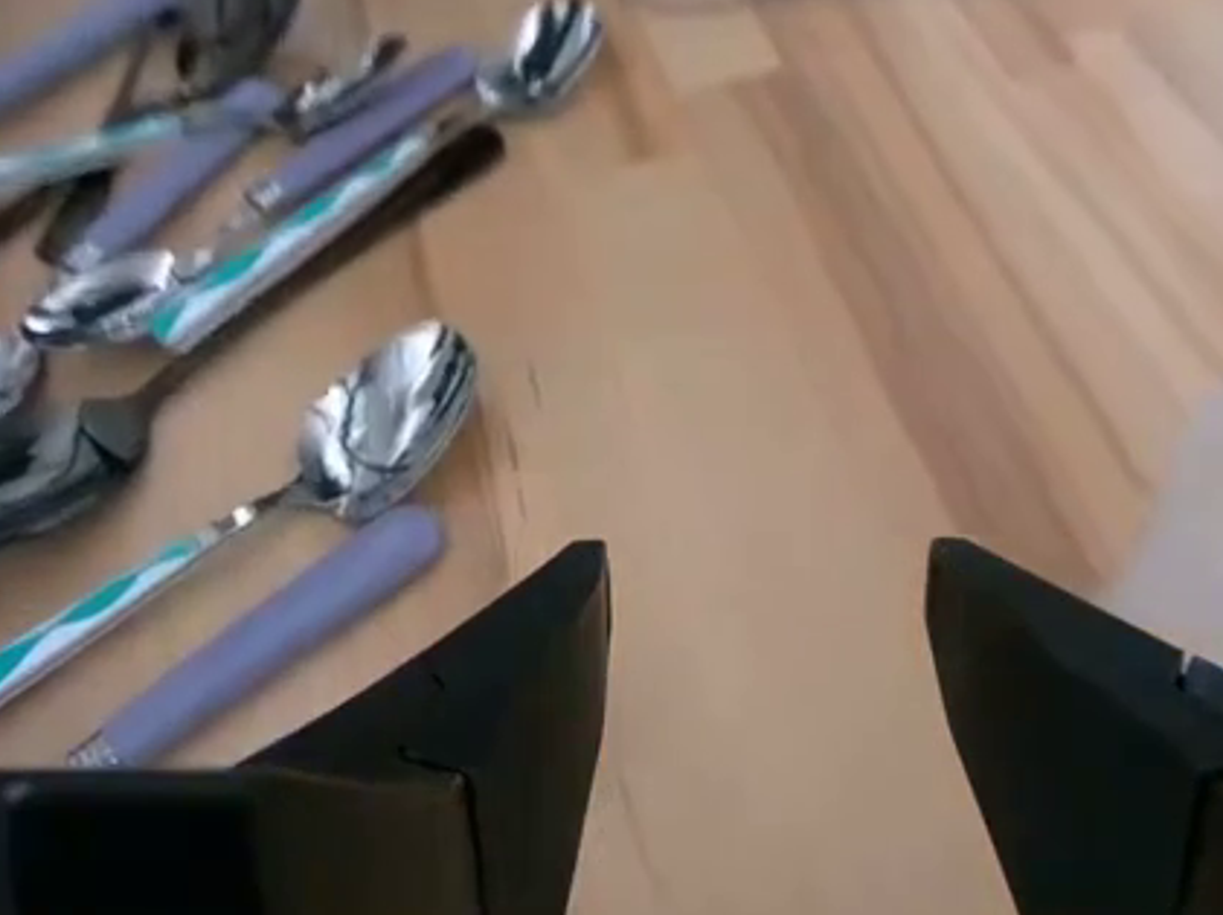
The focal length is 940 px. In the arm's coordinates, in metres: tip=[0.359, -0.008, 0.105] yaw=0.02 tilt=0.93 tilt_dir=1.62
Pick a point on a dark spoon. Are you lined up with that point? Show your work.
Dark spoon: at (7, 483)
Spot straight below the gripper: (759, 780)
Offset right in the picture ≈ -0.186 m
Offset up in the picture ≈ 0.067 m
Picture right, in the arm's axes = (cos(yaw), sin(yaw)) = (cos(0.02), sin(0.02)) = (1.000, 0.020)
Picture up, in the arm's axes = (-sin(yaw), cos(yaw)) = (-0.020, 1.000)
Move = offset right × picture right + offset up × picture up = -0.186 × (1.000, 0.020) + 0.067 × (-0.020, 1.000) = (-0.187, 0.063) m
Target = tip + move = (0.359, -0.008) + (-0.187, 0.063) = (0.172, 0.055) m
Distance to move = √((-0.187)² + 0.063²) = 0.197 m
Lined up (within 0.02 m)? 0.197 ≥ 0.02, so no
